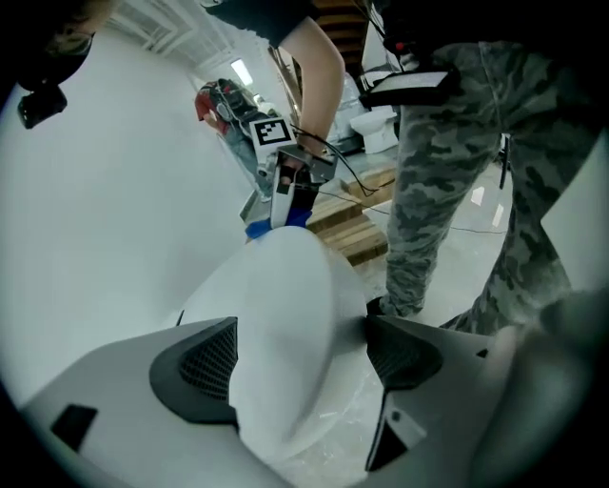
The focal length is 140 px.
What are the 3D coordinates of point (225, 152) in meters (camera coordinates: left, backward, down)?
(0.964, -1.456, -1.139)

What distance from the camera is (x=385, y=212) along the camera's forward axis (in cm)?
113.8

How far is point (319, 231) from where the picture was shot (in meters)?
1.110

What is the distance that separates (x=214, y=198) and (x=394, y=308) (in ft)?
4.471

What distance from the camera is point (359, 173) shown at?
45.56 inches

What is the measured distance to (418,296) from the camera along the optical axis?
40.5cm

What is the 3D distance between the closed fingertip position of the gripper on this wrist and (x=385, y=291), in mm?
755

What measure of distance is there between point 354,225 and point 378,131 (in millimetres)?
1337

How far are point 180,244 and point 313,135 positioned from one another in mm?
790

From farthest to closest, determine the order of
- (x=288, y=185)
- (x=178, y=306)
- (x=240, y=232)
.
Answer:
(x=240, y=232) → (x=178, y=306) → (x=288, y=185)

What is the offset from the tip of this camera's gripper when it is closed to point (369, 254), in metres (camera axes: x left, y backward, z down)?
(-0.394, -0.735, 0.009)

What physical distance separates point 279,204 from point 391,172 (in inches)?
50.83

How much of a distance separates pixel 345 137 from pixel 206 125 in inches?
69.32

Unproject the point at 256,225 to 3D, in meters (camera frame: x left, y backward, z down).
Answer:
(0.079, -0.229, -0.032)

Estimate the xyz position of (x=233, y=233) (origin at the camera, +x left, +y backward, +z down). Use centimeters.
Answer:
(59.6, -113.3, -10.0)

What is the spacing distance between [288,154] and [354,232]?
0.844 metres

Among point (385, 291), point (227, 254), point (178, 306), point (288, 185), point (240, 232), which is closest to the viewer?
point (288, 185)

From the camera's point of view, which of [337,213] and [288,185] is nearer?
[288,185]

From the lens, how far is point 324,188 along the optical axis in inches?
52.99

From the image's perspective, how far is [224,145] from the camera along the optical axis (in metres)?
1.447

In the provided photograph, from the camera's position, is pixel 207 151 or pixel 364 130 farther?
pixel 364 130

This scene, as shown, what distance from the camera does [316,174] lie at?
238mm

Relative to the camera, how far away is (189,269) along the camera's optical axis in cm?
62.4

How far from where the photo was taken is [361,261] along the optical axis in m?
0.869

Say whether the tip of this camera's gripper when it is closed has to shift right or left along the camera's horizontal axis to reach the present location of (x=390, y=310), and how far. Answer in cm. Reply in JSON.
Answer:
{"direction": "right", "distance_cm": 35.2}

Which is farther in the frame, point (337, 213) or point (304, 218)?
point (337, 213)

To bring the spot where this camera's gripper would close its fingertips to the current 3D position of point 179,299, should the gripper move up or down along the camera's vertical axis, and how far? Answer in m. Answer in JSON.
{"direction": "down", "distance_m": 0.193}
